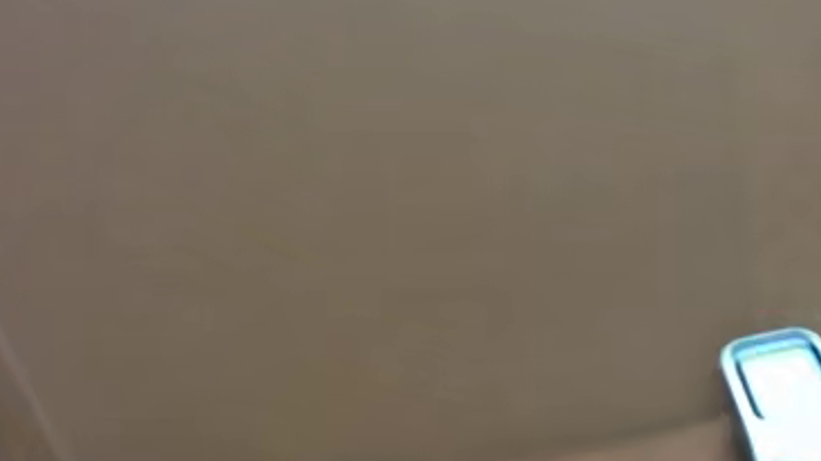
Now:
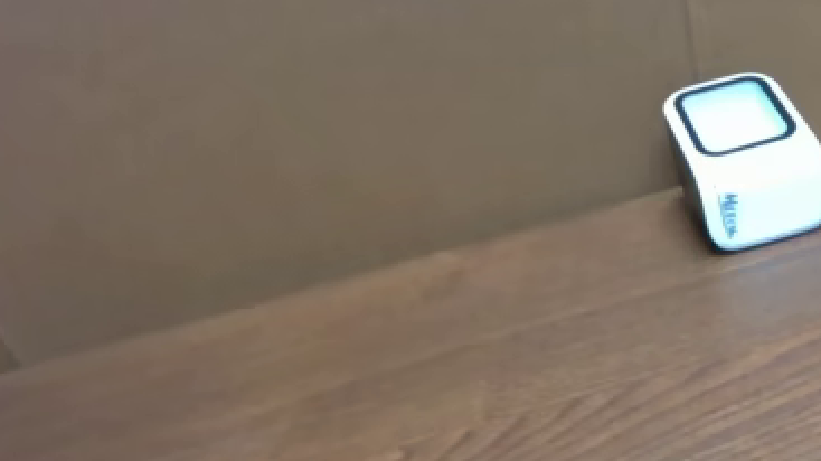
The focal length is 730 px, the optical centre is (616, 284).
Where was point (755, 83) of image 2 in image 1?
[805, 346]
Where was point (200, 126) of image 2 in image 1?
[308, 353]
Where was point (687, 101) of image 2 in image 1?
[742, 355]
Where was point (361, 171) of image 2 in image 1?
[444, 395]
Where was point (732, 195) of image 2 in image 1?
out of view
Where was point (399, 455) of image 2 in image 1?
out of view
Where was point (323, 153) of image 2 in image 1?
[412, 379]
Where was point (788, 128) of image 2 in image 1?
out of view
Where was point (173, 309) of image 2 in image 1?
out of view
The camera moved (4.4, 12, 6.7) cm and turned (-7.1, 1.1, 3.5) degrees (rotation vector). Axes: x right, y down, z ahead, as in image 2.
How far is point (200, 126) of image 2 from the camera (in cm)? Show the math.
Same point in image 1: (308, 353)
Lens distortion: small
With the camera's turn undone = (308, 353) rotated by (7.1, -1.1, -3.5) degrees = (295, 282)
Shift in y = 282 − 126 = 156 px
Pixels from centre = 282 − 284 = -2 px
Depth = (focal length × move down − pixels from centre × move ahead) ÷ shift = (730 × 12 − (-2) × 6.7) ÷ 156 = (8760 − (-13.4)) ÷ 156 = 8773.4 ÷ 156 = 56.2 cm
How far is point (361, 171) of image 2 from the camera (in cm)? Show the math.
Same point in image 1: (444, 395)
Lens distortion: small
With the camera's turn undone = (444, 395) rotated by (7.1, -1.1, -3.5) degrees = (436, 315)
Shift in y = 315 − 171 = 144 px
Pixels from centre = 315 − 284 = 31 px
Depth = (focal length × move down − pixels from centre × move ahead) ÷ shift = (730 × 12 − 31 × 6.7) ÷ 144 = (8760 − 207.7) ÷ 144 = 8552.3 ÷ 144 = 59.4 cm
